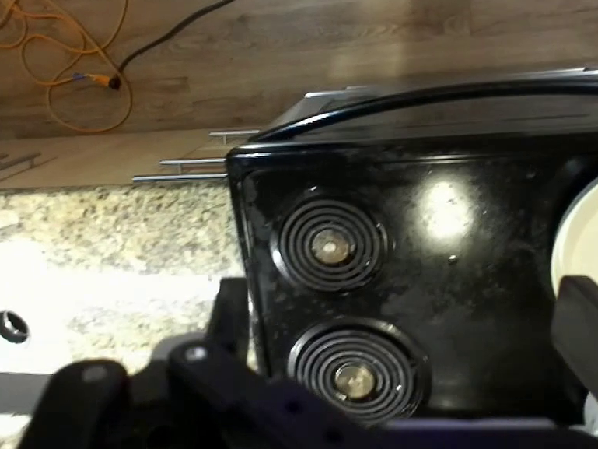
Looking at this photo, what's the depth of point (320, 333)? About 90.5 centimetres.
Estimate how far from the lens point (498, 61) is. About 153.6 centimetres.
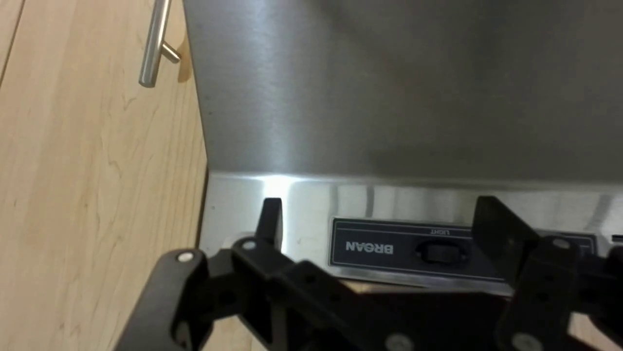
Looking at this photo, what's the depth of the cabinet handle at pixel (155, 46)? About 27.8 centimetres.
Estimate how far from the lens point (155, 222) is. About 27.8 centimetres.
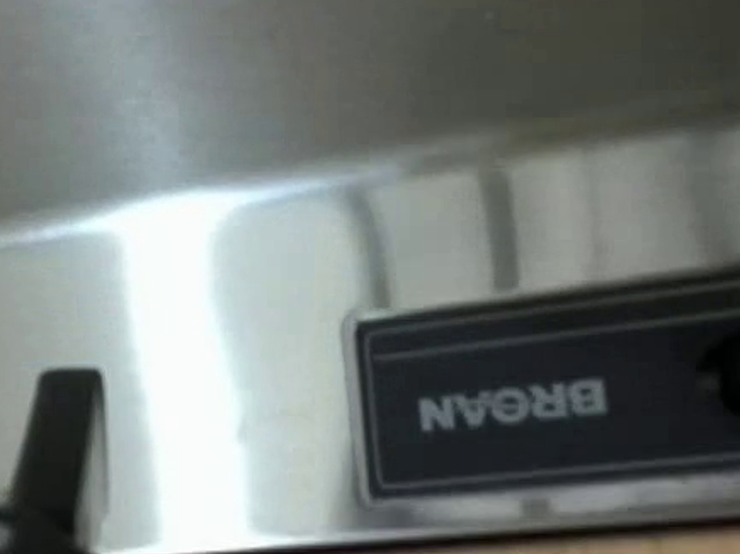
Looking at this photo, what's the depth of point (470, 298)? About 21.3 centimetres.
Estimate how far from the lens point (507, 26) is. About 19.3 centimetres.
